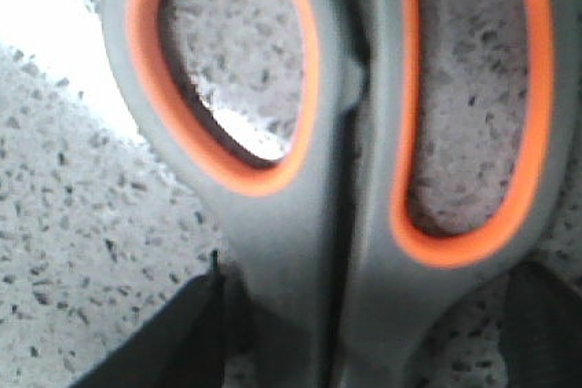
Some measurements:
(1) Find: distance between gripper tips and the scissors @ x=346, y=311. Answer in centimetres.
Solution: Close to 0.5 cm.
